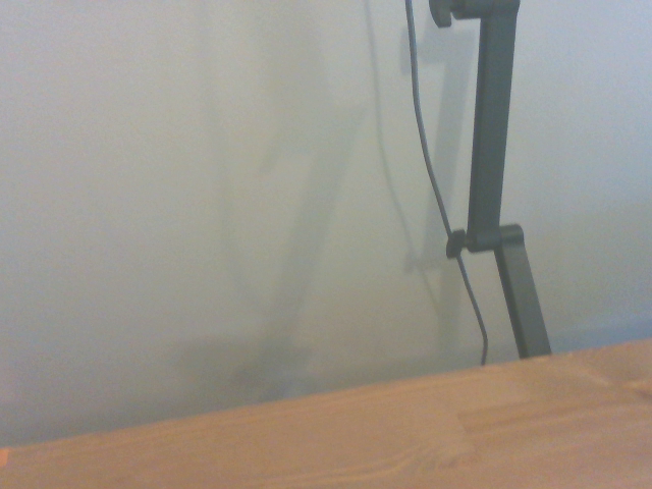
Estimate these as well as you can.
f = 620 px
What's the z-distance of the spot at (x=525, y=69) from the camera? (in mm) Format: JSON
Answer: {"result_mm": 671}
Would the spot at (x=598, y=306) be more than 2000 mm from the camera in this shot? Format: JSON
Answer: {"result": false}
Estimate the camera's range to the spot at (x=591, y=366). (in mm) Format: JSON
Answer: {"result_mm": 529}
